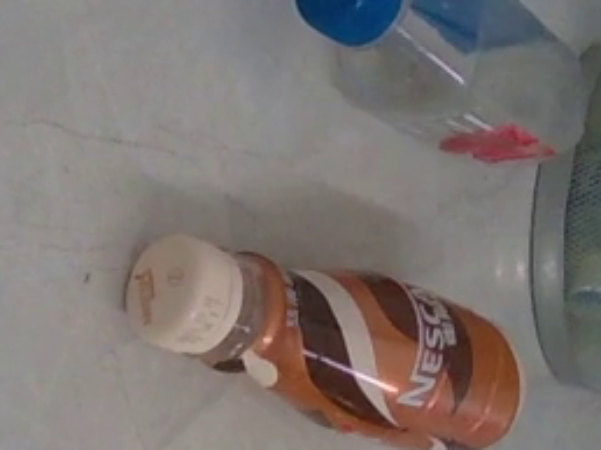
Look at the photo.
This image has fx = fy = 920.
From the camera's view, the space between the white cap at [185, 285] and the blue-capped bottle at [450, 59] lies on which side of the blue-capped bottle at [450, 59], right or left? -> Left
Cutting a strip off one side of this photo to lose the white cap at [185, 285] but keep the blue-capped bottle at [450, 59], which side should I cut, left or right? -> Left
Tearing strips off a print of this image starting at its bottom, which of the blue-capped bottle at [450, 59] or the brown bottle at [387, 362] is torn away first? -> The brown bottle
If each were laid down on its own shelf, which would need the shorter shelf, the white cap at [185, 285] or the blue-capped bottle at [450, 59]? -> The white cap
